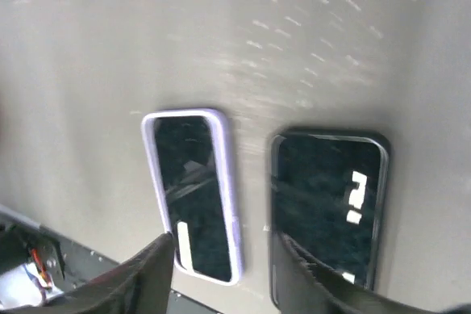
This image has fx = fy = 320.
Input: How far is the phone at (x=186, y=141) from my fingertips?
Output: 118 mm.
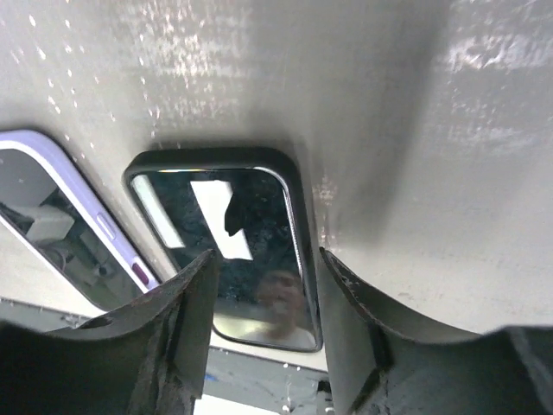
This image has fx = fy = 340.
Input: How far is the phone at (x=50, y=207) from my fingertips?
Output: 122 mm.
